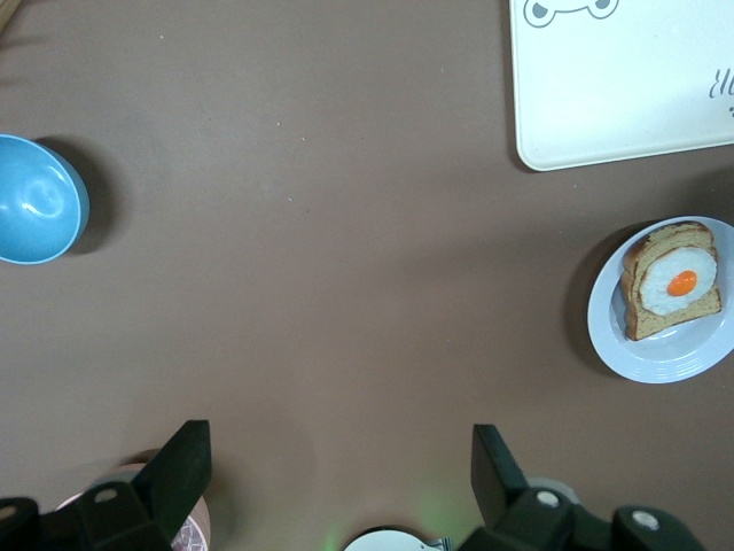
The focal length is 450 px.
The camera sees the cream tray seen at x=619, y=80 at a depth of 50.3 cm.
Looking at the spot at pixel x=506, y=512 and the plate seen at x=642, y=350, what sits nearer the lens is the spot at pixel x=506, y=512.
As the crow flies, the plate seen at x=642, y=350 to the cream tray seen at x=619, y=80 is 33.8 cm.
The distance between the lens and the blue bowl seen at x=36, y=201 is 50.2 cm.
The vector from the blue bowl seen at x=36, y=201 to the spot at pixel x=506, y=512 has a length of 59.0 cm.
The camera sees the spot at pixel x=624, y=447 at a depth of 64.5 cm.
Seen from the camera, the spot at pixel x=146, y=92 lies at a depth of 48.7 cm.
